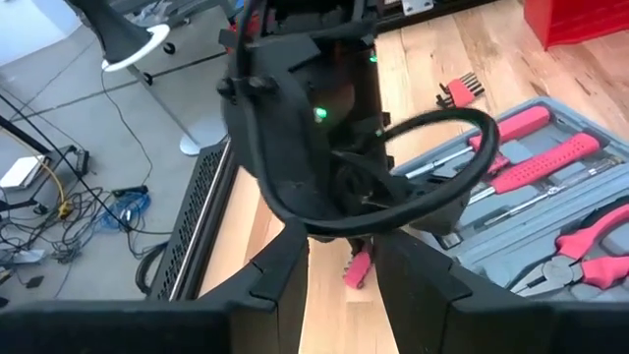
[request] Looking at the gripper, is the grey moulded tray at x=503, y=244 off to its left or its right?
[reply] right
[request] Homework: in the wrist camera image, how far above or below the gripper axis is the grey moulded tray? In m, please. Count up as positive.
[reply] -0.091
[request] How far must you still advance to be level with the grey moulded tray? In m, please.
[reply] 0.144
